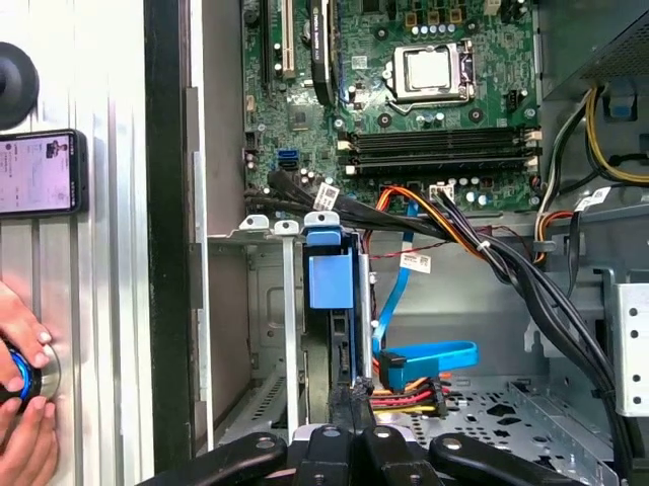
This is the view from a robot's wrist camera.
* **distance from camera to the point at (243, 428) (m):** 0.232
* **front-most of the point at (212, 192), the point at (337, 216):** point at (337, 216)
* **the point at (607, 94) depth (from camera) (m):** 0.326
